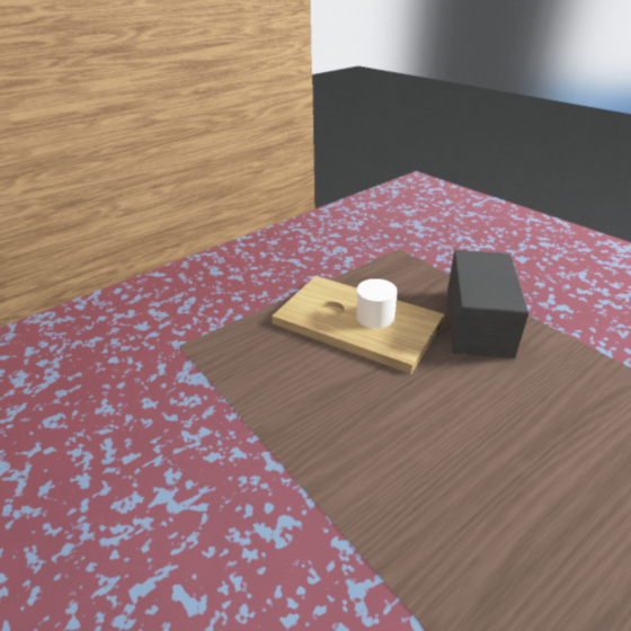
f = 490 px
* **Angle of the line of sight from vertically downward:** 54 deg
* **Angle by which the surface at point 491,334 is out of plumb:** 0 deg
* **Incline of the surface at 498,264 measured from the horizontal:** 0 deg
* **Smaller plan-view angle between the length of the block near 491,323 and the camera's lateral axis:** 80 deg
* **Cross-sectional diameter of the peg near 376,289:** 3.6 centimetres
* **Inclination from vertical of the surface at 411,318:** 90 deg
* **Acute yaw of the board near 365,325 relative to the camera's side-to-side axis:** 31 deg
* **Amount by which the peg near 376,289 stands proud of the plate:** 3.1 centimetres
